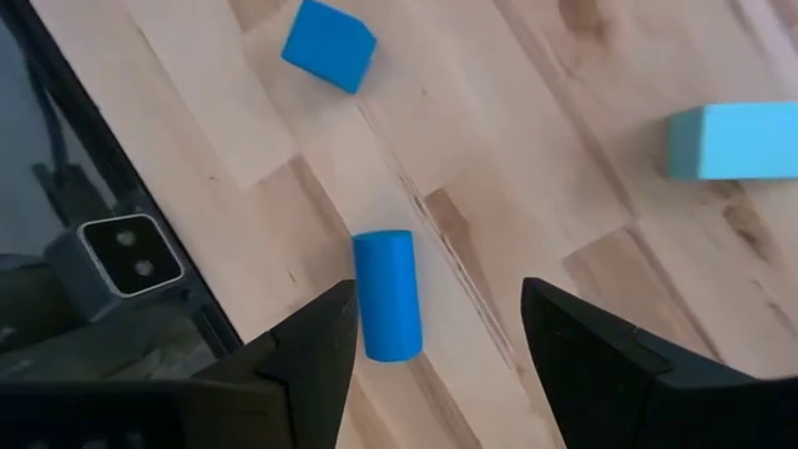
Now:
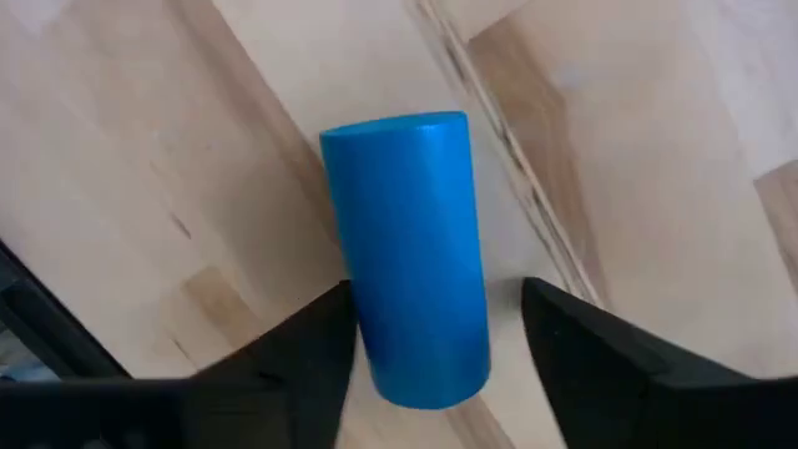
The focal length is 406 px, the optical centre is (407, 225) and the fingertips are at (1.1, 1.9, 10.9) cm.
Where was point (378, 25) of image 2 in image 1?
[385, 189]
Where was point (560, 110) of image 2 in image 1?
[466, 226]
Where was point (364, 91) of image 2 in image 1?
[378, 215]
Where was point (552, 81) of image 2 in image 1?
[462, 214]
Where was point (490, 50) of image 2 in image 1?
[434, 201]
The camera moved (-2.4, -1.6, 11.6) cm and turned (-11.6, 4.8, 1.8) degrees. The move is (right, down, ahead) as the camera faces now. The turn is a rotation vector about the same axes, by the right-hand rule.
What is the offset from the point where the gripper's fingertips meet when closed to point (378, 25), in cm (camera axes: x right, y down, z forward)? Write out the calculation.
Match in image 1: (385, 189)
Lens distortion: small
Without the rotation = (385, 189) rotated by (11.6, -4.8, -1.8) degrees = (346, 104)
Shift in y = 104 - 25 = 79 px
Pixels from centre = 104 - 225 = -121 px
Depth = (focal length * move down - pixels from centre * move ahead) / shift = (406 * (-1.6) - (-121) * 11.6) / 79 = (-649.6 - (-1403.6)) / 79 = 754 / 79 = 9.5 cm
Right of the camera = (x - centre x) * depth / focal length = (378 - 407) * 9.5 / 406 = -0.7 cm
Down from the camera = (y - centre y) * depth / focal length = (25 - 225) * 9.5 / 406 = -4.7 cm
Offset = (right, down, depth) - fingertips = (-0.7, -4.7, 9.5) - (1.1, 1.9, 10.9) = (-1.8, -6.6, -1.4) cm
Between the fingers? no
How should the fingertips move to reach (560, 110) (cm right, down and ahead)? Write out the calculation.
Match in image 1: (466, 226)
Lens distortion: small
Without the rotation = (466, 226) rotated by (11.6, -4.8, -1.8) degrees = (431, 142)
Shift in x = 431 - 560 = -129 px
Pixels from centre = 431 - 407 = 24 px
Depth = (focal length * move right - pixels from centre * move ahead) / shift = (406 * (-2.4) - 24 * 11.6) / (-129) = (-974.4 - 278.4) / (-129) = -1252.8 / (-129) = 9.7 cm
Right of the camera = (x - centre x) * depth / focal length = (560 - 407) * 9.7 / 406 = 3.7 cm
Down from the camera = (y - centre y) * depth / focal length = (110 - 225) * 9.7 / 406 = -2.7 cm
Offset = (right, down, depth) - fingertips = (3.7, -2.7, 9.7) - (1.1, 1.9, 10.9) = (2.6, -4.6, -1.2) cm
Between the fingers? no
